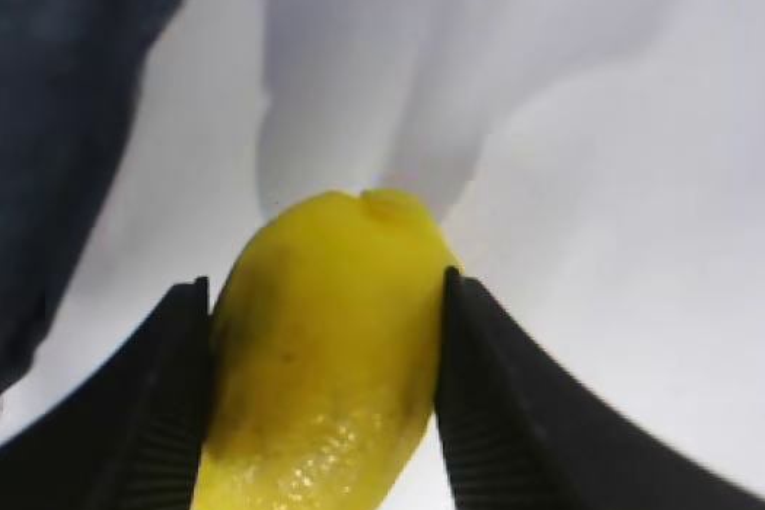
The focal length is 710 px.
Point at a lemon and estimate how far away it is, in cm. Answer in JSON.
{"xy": [325, 381], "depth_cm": 10.6}
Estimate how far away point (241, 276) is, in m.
0.12
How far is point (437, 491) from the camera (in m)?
0.19
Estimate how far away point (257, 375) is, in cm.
10.9
